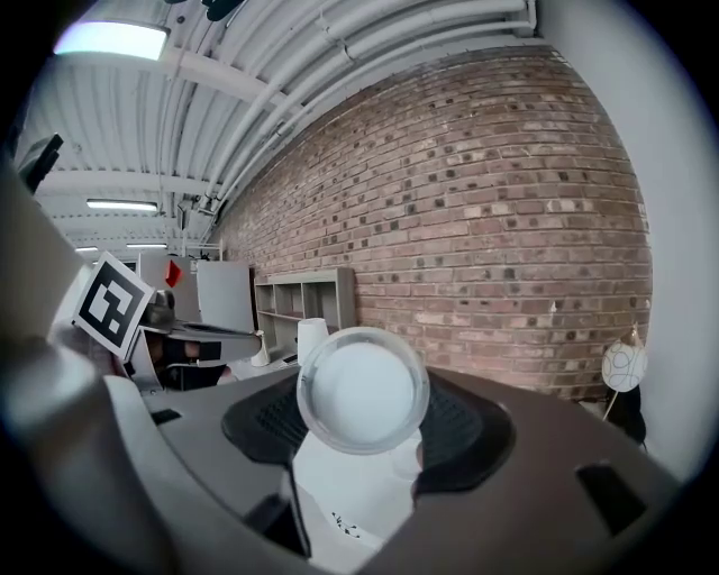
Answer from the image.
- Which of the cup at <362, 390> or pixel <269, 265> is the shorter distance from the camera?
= cup at <362, 390>
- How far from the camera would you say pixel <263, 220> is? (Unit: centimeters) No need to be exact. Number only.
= 133
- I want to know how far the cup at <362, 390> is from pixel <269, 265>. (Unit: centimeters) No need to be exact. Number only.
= 150
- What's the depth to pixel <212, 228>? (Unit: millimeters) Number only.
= 2511
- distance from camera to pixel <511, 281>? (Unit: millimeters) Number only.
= 482
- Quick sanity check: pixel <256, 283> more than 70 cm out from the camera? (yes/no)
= yes
